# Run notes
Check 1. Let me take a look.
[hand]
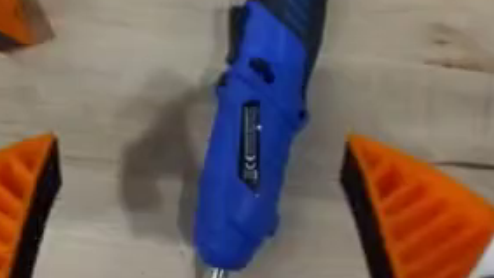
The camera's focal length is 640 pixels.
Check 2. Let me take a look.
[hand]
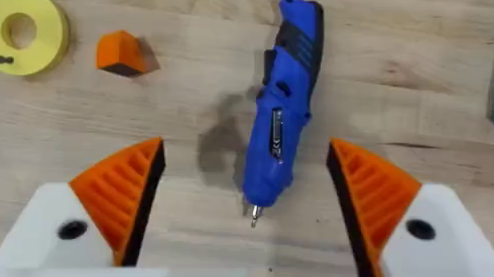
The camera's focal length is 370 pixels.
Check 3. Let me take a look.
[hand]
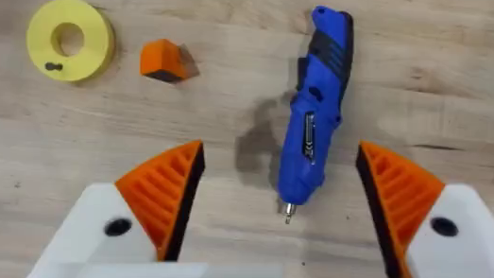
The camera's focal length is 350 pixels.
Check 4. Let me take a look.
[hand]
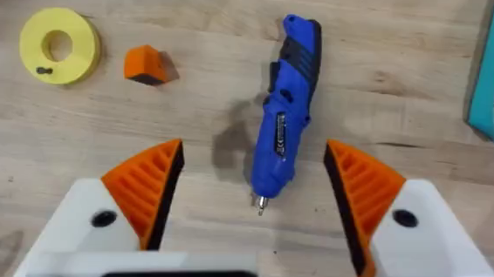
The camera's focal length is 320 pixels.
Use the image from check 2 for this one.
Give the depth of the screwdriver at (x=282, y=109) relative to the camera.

Depth: 346 mm.

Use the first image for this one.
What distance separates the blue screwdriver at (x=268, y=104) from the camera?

Around 361 mm.

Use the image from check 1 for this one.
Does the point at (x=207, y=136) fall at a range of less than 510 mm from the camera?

yes

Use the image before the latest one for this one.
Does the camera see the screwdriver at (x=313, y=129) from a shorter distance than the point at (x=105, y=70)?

yes

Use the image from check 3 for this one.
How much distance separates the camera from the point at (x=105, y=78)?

Its depth is about 399 mm.

